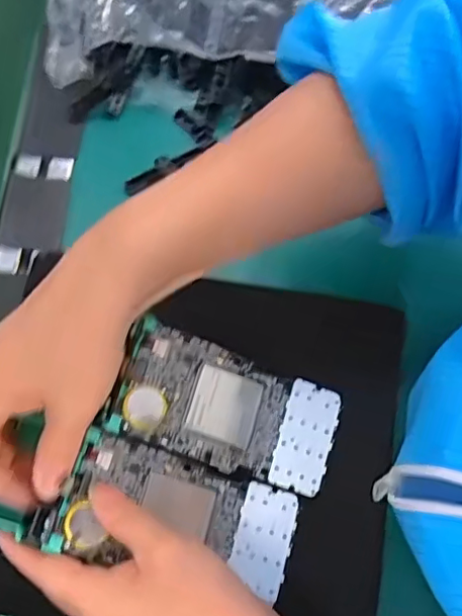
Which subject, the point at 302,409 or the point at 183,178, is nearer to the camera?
the point at 183,178

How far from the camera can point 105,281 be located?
273mm

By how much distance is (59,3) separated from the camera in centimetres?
48.6

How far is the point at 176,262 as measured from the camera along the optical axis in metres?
0.281

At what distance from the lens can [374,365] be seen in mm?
415

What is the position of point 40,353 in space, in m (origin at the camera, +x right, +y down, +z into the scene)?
(-0.087, 0.023, 0.264)

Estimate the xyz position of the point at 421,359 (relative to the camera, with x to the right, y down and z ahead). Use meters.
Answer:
(0.133, 0.040, 0.411)

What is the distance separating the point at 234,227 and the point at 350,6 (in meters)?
0.240

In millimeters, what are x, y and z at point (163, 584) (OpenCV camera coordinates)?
(-32, 133, 259)

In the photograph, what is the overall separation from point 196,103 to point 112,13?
3.20 inches

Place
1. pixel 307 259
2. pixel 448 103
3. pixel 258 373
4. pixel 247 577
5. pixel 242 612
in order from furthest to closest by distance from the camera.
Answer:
pixel 307 259
pixel 258 373
pixel 247 577
pixel 448 103
pixel 242 612

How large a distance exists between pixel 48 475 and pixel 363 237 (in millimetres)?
241

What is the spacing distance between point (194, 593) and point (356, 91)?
241 millimetres

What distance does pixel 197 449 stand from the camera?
1.065 feet

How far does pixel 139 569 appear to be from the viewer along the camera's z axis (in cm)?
26.4

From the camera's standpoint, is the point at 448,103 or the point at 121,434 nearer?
the point at 448,103

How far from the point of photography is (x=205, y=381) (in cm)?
33.8

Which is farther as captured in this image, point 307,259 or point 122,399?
point 307,259

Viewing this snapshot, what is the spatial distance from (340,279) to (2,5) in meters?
0.417

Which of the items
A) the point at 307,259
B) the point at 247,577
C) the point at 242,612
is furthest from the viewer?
the point at 307,259

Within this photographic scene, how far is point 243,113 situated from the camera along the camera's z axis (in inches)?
18.41

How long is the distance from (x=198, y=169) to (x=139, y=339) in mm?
103

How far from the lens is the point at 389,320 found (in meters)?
0.406
